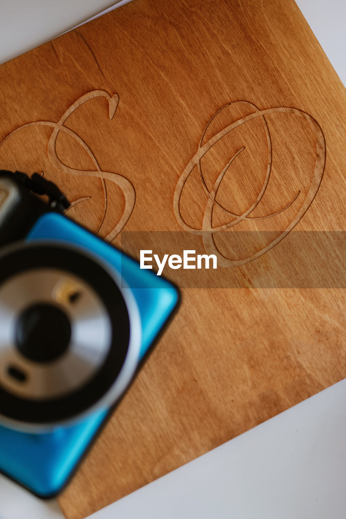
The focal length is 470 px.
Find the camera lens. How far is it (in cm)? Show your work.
Pixel: (43, 333)
Edges: (38, 361), (47, 303)
Span in the image = √((47 − 38)² + (361 − 303)²) = 59 px
Actual span ≈ 2.2 cm
Distance from the camera = focal length × actual span ÷ span in the image = 470 × 2.2 ÷ 59 = 17.5 cm
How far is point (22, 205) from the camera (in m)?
0.248
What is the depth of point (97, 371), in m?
0.183
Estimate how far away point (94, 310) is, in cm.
18.4
